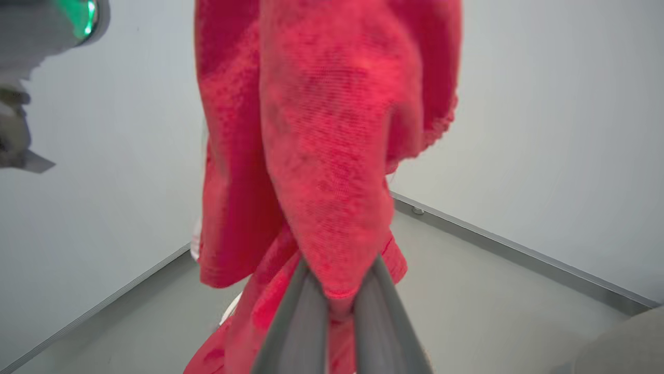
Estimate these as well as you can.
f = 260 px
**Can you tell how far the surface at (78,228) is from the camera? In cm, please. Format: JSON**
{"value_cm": 40.8}

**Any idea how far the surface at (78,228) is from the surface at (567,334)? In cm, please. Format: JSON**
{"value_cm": 94.5}

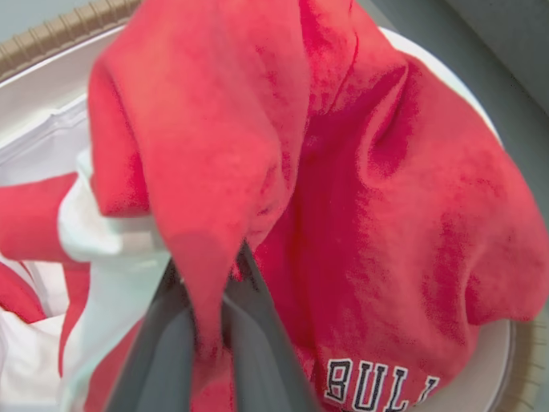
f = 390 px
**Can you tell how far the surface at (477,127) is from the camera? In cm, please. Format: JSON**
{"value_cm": 14.2}

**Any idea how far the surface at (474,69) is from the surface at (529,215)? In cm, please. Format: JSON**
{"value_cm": 29.7}

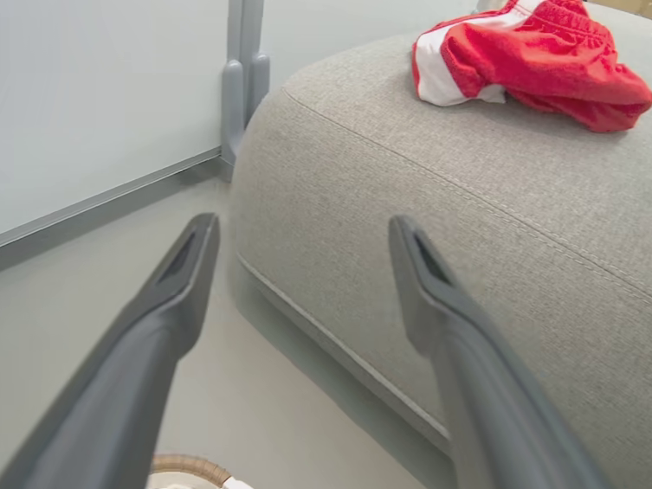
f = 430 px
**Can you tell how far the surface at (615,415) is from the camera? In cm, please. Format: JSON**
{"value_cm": 30.3}

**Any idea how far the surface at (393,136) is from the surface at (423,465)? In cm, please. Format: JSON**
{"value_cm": 37.6}

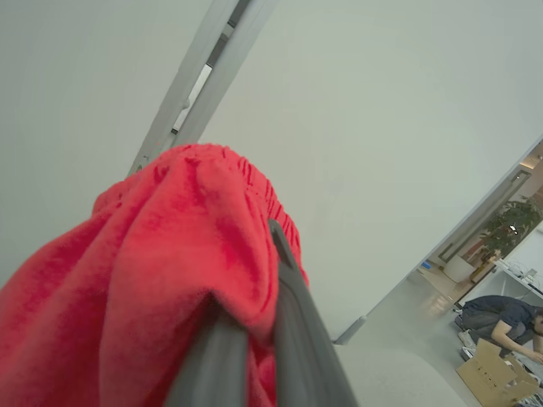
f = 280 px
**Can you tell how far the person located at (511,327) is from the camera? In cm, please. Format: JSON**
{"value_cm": 201.1}

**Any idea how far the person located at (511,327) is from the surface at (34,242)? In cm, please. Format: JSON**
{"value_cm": 274.4}

